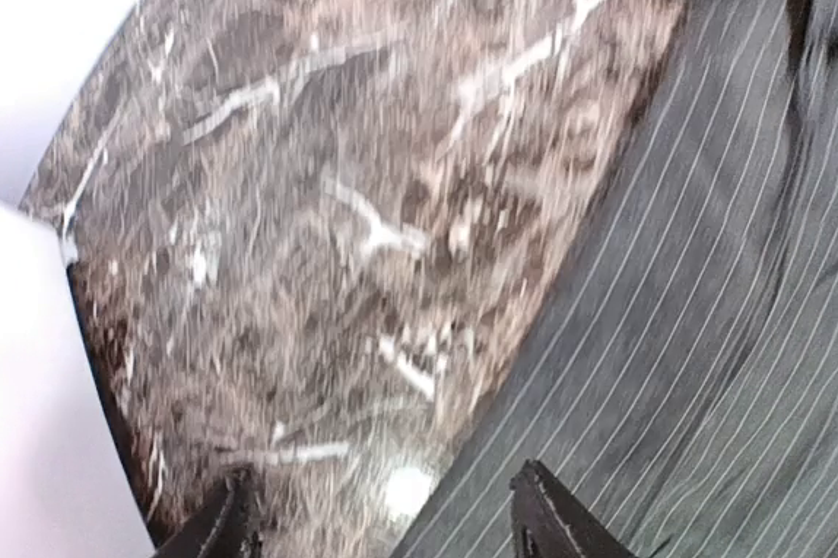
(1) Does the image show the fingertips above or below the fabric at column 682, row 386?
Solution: below
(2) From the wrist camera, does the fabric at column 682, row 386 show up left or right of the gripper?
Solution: right
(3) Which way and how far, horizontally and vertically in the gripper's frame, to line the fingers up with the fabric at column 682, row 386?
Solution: right 13.3cm, down 5.4cm
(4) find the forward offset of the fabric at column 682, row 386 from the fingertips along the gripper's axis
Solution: 7.8cm
